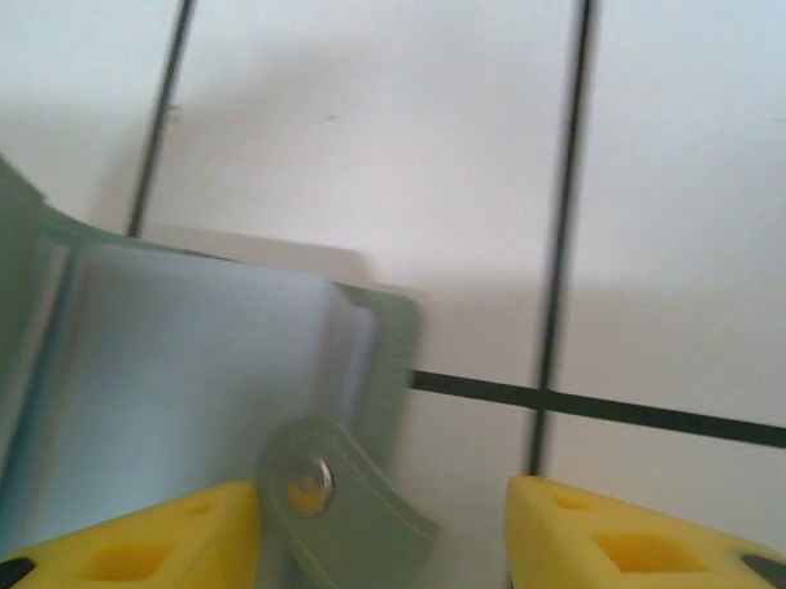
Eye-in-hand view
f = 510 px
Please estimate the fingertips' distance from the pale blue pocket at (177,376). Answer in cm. 5 cm.
